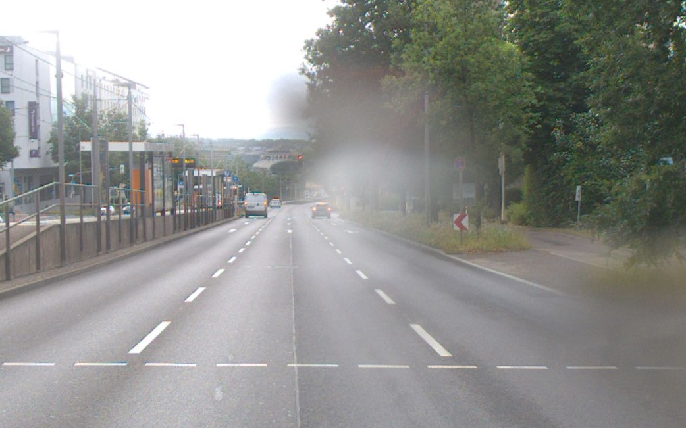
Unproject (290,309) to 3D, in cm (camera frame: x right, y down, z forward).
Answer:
(-79, 137, 1590)

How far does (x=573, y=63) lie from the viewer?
48998mm

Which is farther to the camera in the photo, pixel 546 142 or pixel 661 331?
pixel 546 142

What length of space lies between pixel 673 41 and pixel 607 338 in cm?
660

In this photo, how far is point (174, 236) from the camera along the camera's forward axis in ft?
147

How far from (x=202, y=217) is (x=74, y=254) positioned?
126 ft

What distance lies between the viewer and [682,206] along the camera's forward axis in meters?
15.6

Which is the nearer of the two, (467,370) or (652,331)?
(467,370)

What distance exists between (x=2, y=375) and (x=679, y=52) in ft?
37.7

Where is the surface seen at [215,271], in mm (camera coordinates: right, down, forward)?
(-3004, 1299, 24948)

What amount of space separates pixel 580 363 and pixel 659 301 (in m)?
4.89

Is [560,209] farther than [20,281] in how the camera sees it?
Yes

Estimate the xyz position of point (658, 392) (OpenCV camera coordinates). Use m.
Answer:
(2.69, 1.45, 9.15)

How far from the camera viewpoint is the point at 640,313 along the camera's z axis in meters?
15.2

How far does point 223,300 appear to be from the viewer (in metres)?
17.4

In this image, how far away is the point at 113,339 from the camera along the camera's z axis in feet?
40.2

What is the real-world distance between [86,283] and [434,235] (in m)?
21.0

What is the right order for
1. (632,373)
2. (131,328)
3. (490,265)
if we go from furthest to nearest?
(490,265) → (131,328) → (632,373)

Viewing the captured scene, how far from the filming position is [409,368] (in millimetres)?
10363

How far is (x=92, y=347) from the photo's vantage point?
11.6 metres

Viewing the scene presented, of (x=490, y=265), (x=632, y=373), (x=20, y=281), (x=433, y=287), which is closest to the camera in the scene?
(x=632, y=373)

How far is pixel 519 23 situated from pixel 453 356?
43.3 meters

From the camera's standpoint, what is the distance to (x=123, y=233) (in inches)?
1297
